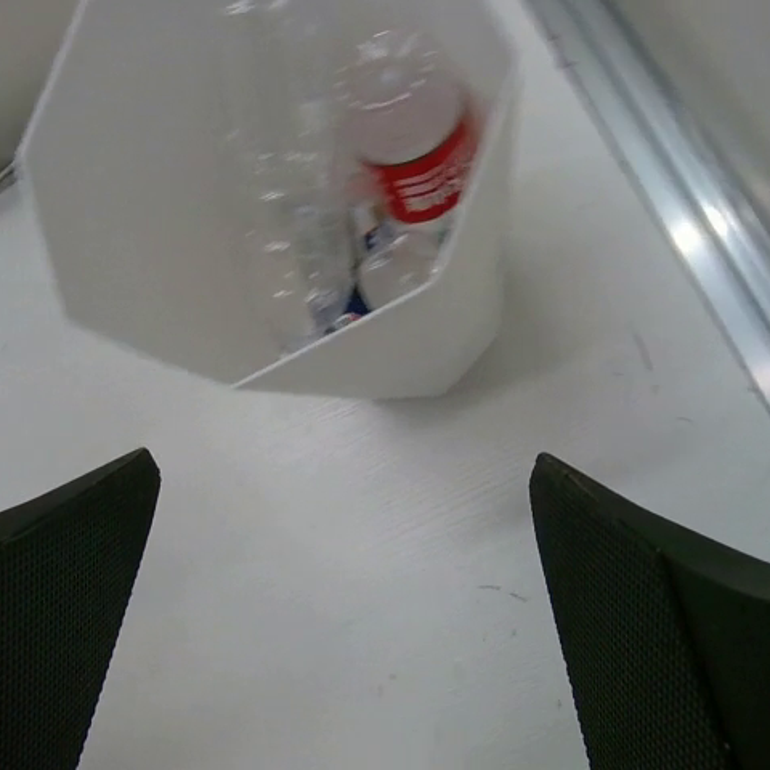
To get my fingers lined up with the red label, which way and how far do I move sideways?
3.4 centimetres right.
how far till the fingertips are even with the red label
21.8 centimetres.
